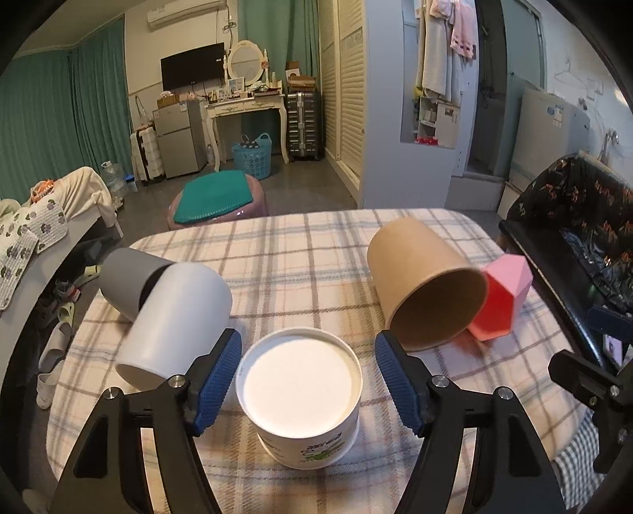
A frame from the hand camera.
Locate the pink faceted cup and estimate the distance from the camera (m).
Answer: <503, 300>, 0.149 m
Which of the spot at pixel <451, 167> and the grey cup seen at <126, 280> is at the front, depth-wise?
Answer: the grey cup seen at <126, 280>
At which pixel can you see a plaid tablecloth, and how far away, in m?
Answer: <300, 269>, 0.265 m
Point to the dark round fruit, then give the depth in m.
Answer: dark round fruit not visible
